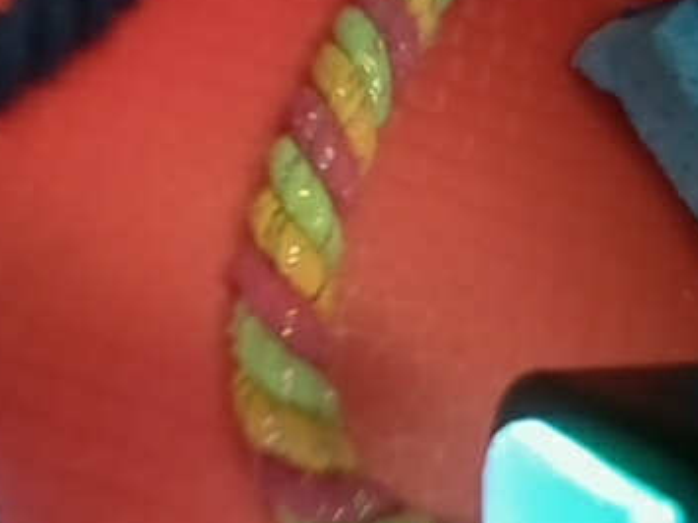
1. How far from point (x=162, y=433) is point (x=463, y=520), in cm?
5.7cm.
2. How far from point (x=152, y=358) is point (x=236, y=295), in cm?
2.0cm.
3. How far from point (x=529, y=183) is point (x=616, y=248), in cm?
2.1cm.
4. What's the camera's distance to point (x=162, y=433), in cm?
11.7cm.
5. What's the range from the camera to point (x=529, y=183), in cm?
13.8cm.
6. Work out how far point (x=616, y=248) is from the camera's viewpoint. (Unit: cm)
13.9cm.
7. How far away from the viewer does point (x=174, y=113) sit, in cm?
12.7cm.
